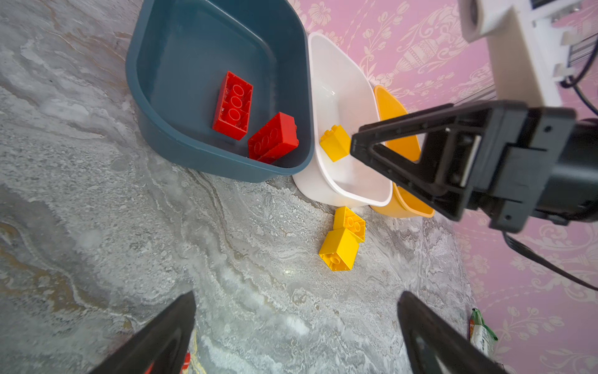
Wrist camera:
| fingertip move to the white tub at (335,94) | Right by 80 millimetres, up by 49 millimetres, forward by 375 millimetres |
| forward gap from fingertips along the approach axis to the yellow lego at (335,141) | 253 millimetres |
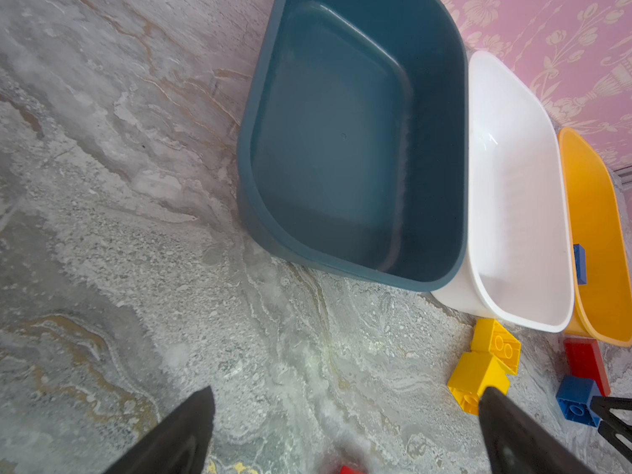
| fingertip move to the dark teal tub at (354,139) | Right by 10 millimetres, up by 50 millimetres, forward by 200 millimetres |
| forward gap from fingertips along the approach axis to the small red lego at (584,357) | 201 millimetres |
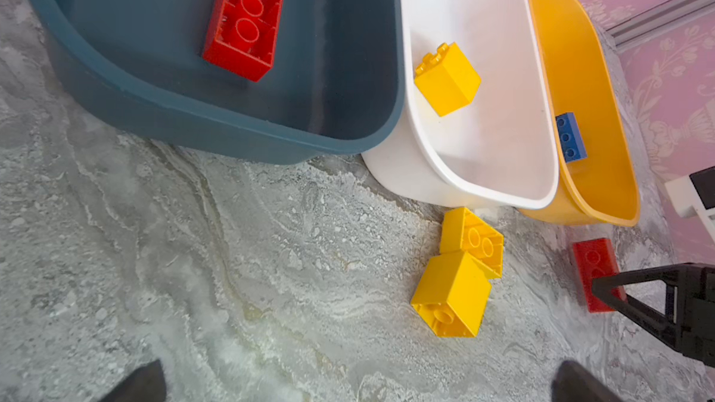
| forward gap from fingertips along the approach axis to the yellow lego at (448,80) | 238 millimetres |
